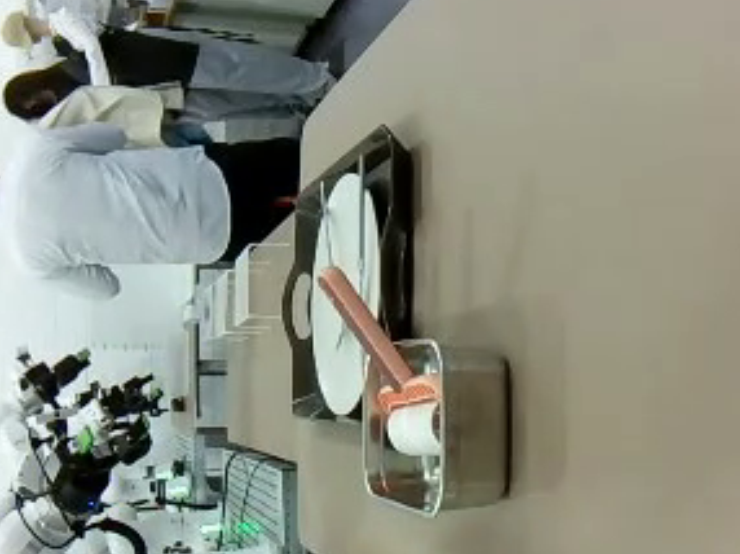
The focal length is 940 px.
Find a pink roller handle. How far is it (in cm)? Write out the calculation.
Pixel: (332, 278)
Endpoints: (325, 271), (405, 385)
Size in pixels = sqrt((405 - 325)^2 + (385 - 271)^2) = 139 px
Real size: about 10.7 cm
Distance from the camera = focal length * real size / size in pixels = 940 * 10.7 / 139 = 72.4 cm
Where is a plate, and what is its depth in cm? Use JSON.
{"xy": [348, 229], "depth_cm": 98.6}
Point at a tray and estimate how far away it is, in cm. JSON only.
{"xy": [379, 156], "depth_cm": 88.3}
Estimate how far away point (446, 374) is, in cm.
63.0
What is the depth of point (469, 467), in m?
0.638
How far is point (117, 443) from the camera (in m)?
1.267
